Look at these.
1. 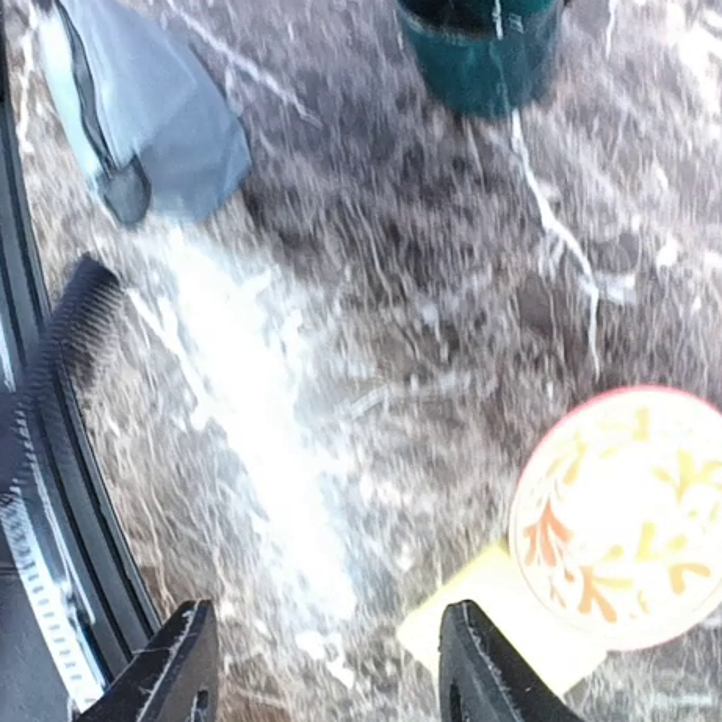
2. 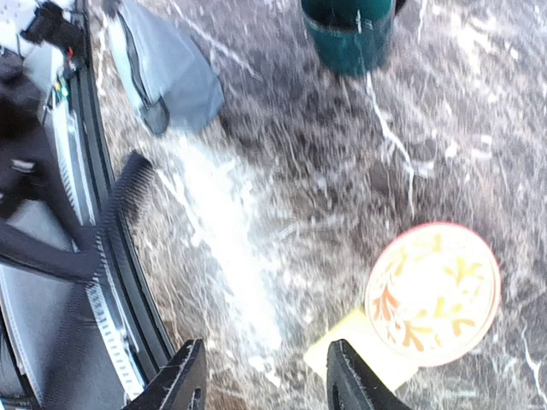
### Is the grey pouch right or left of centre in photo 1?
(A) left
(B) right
(A) left

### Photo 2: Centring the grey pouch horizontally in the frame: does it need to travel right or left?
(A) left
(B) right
(B) right

